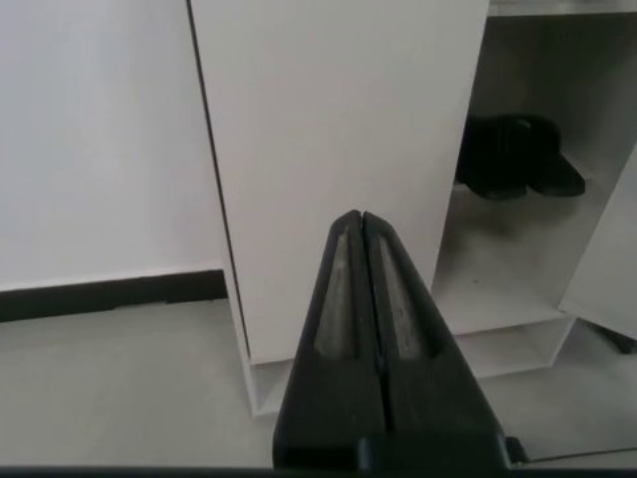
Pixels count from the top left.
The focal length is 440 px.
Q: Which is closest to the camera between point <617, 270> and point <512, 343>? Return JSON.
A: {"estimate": "point <617, 270>"}
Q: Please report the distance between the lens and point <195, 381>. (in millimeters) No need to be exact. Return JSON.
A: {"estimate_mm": 736}
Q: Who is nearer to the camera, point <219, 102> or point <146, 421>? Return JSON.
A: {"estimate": "point <219, 102>"}
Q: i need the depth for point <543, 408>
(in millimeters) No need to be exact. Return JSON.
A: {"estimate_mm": 708}
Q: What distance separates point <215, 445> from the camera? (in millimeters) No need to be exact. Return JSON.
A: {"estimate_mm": 648}
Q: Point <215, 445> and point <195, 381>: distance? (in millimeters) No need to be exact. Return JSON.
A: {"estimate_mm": 123}
